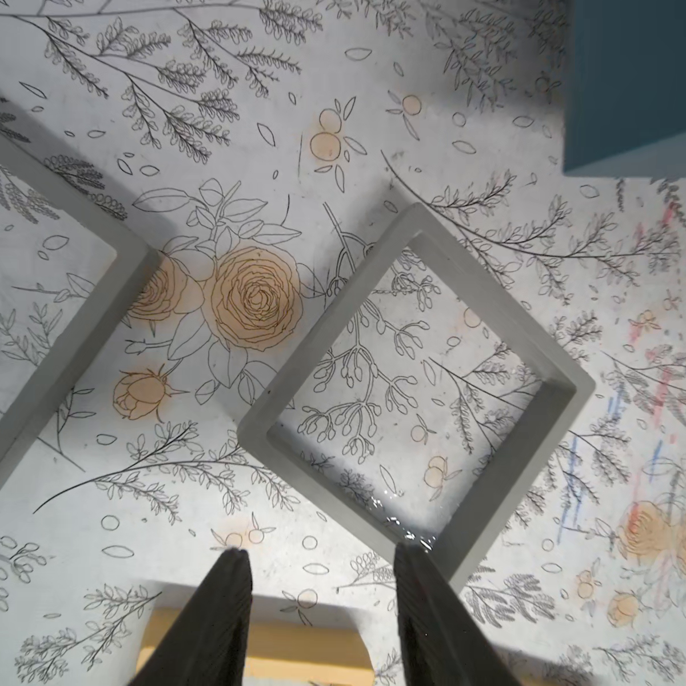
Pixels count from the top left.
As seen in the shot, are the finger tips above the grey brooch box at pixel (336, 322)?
no
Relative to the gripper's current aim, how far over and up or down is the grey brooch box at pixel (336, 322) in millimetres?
8 right, 29 up
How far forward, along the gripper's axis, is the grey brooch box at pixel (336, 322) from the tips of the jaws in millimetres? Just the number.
72
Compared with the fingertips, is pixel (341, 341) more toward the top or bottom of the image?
top
